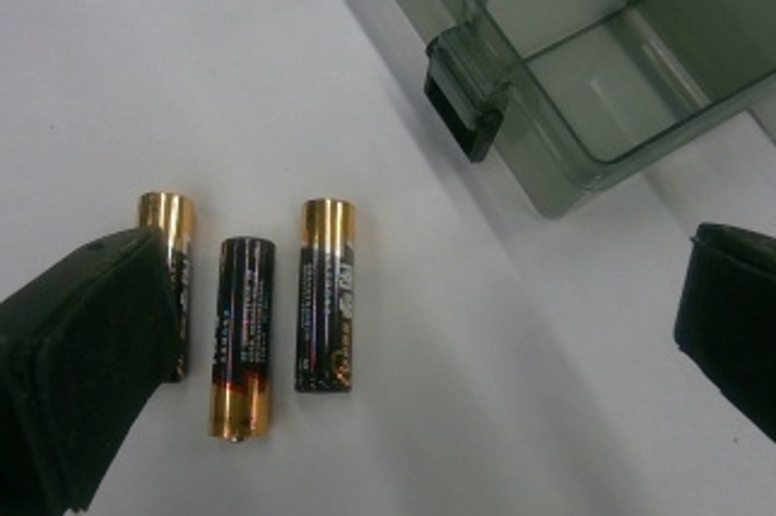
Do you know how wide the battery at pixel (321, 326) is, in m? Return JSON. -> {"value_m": 0.013}
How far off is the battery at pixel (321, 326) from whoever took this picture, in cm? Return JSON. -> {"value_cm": 13.0}
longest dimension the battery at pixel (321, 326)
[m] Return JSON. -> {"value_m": 0.049}
